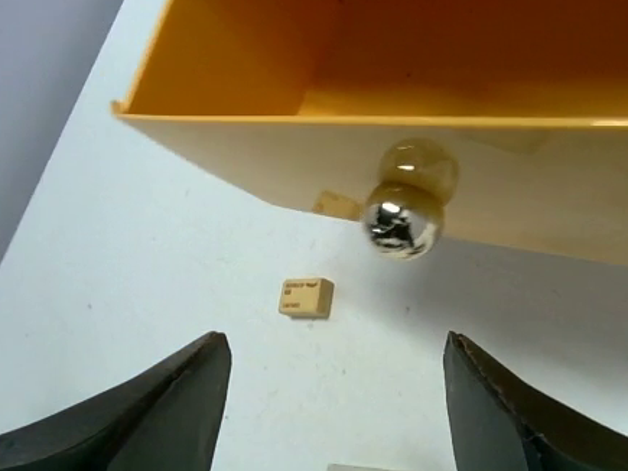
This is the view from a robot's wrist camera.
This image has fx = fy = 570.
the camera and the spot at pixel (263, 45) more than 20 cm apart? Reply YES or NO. YES
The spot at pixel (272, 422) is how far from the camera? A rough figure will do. 35 cm
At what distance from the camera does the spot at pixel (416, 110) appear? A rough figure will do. 23 cm
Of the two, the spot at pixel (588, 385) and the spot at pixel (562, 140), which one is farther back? The spot at pixel (588, 385)
